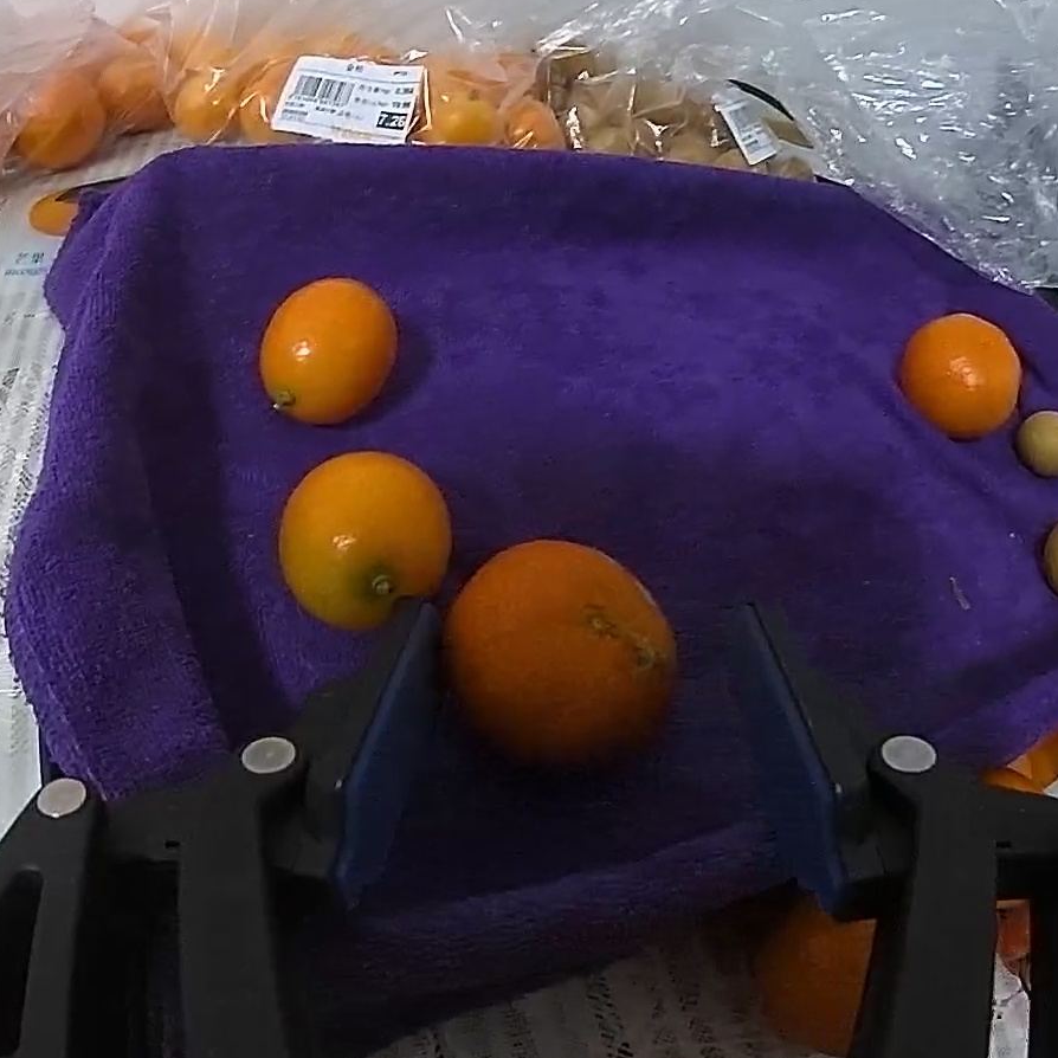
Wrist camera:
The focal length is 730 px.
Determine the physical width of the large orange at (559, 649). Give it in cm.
About 3.6 cm across.
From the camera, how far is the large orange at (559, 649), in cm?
About 10.5 cm from the camera.
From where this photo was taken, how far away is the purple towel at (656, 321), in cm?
Around 23.0 cm.
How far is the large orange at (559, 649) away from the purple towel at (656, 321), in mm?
Close to 144 mm.
